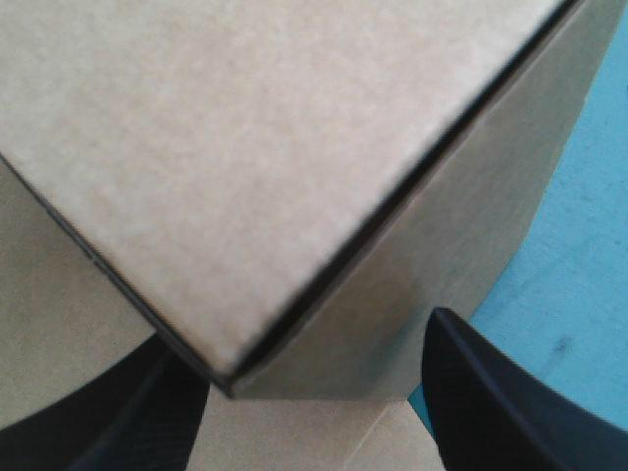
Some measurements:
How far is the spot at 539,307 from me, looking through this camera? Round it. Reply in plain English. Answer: The spot at 539,307 is at a depth of 0.24 m.
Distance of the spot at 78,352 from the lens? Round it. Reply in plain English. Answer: The camera depth at the spot at 78,352 is 0.27 m.
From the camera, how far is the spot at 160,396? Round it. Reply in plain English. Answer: The spot at 160,396 is at a depth of 0.09 m.
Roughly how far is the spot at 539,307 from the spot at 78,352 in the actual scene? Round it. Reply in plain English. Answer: The segment joining the spot at 539,307 and the spot at 78,352 has a length of 0.24 m.
